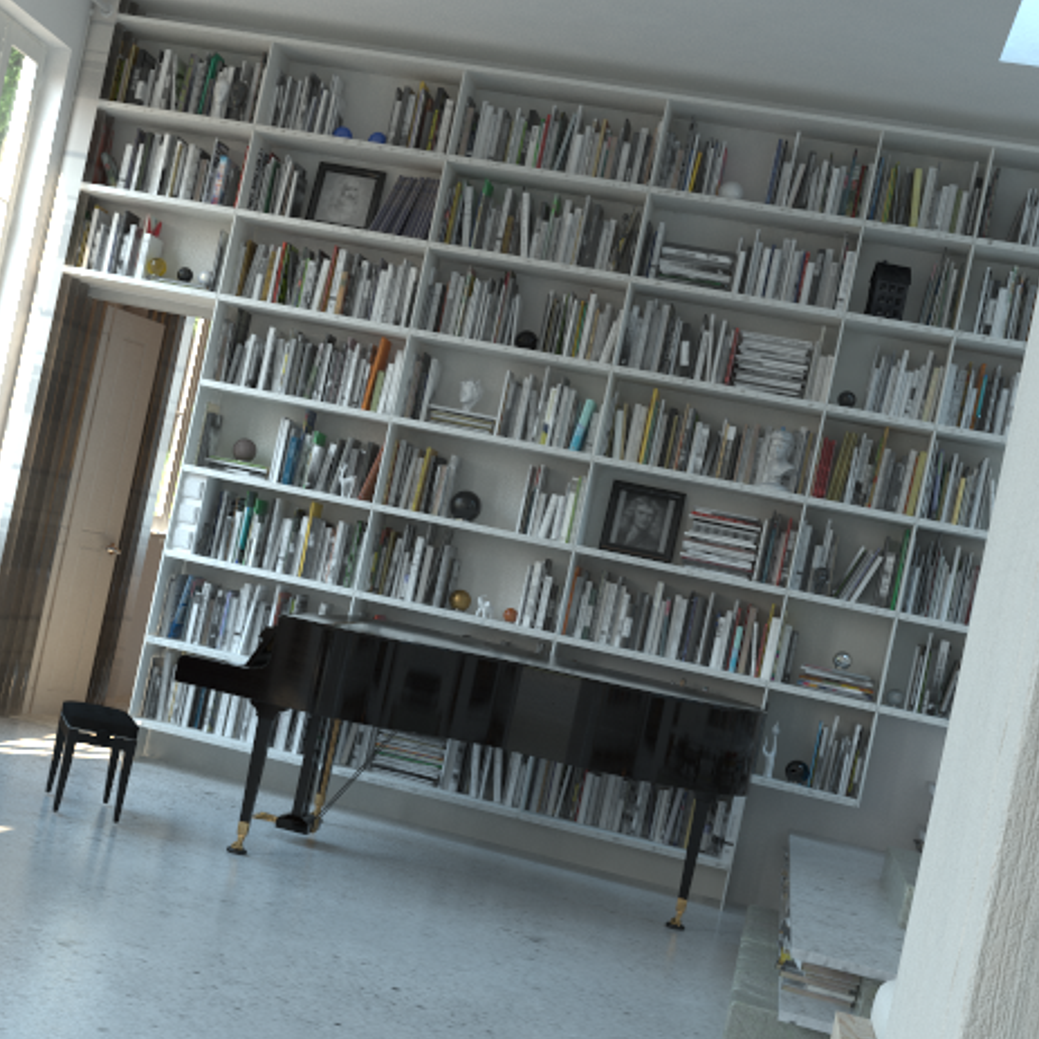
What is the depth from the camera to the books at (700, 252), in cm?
812.4
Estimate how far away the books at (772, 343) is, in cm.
801.0
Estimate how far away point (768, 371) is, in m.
8.01
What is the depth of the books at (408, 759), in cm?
827.8
